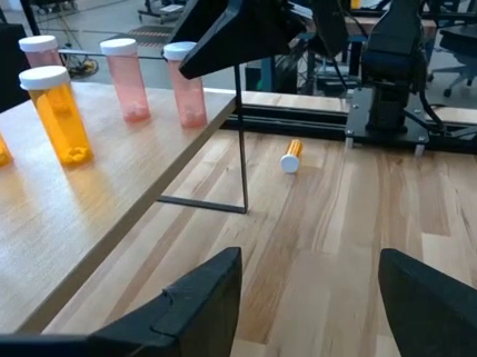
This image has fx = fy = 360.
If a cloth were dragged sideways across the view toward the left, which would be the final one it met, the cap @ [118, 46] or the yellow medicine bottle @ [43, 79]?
The yellow medicine bottle
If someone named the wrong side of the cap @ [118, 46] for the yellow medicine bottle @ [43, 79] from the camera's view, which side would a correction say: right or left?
Left
